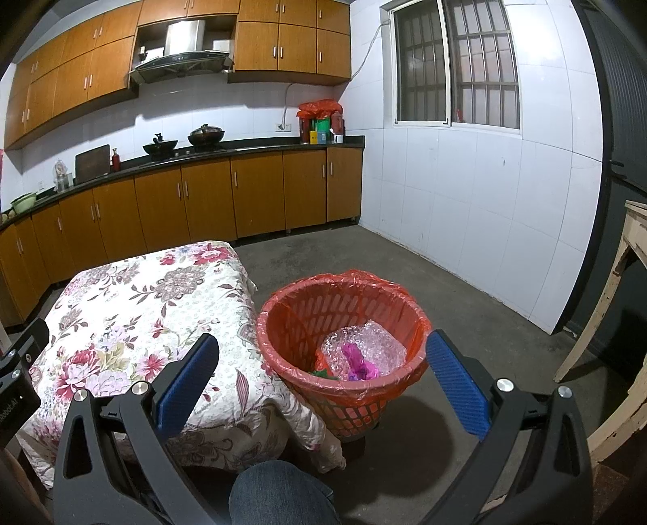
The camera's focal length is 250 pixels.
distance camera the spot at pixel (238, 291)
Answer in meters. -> Around 0.475 m.
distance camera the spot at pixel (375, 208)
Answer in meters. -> Around 2.170 m.
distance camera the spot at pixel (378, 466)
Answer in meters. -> Around 0.518 m.
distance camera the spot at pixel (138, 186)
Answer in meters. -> Around 1.387 m.
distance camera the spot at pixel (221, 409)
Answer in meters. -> Around 0.246 m.
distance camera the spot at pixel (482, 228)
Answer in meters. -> Around 1.257 m.
